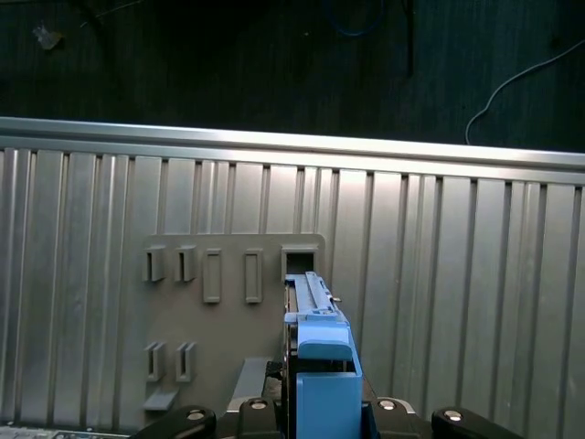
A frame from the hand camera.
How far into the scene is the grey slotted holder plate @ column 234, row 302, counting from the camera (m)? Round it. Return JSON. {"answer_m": 0.41}
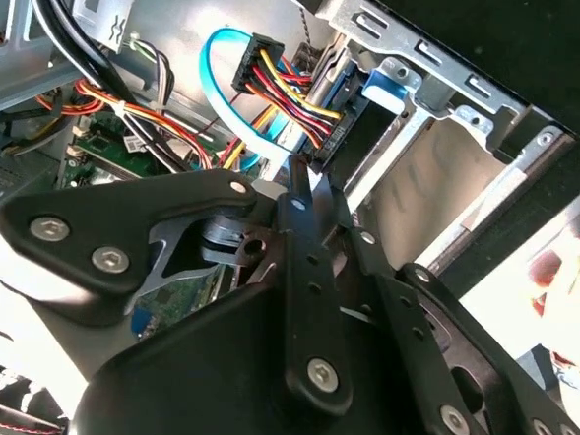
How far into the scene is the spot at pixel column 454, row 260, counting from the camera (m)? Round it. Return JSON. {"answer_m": 0.17}
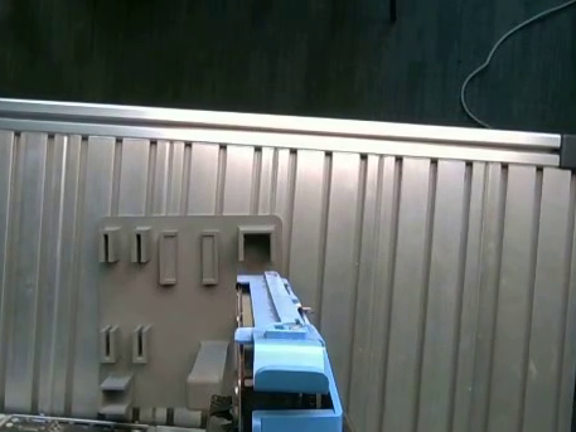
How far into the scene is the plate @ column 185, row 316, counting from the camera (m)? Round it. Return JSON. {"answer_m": 0.55}
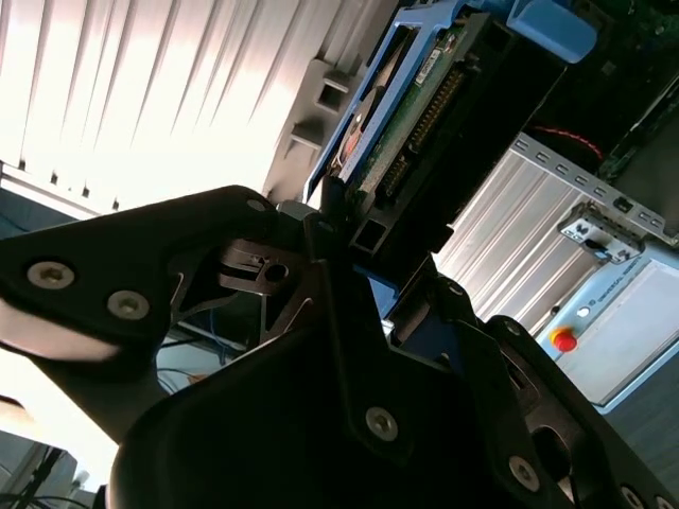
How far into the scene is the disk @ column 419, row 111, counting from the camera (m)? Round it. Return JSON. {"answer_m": 0.12}
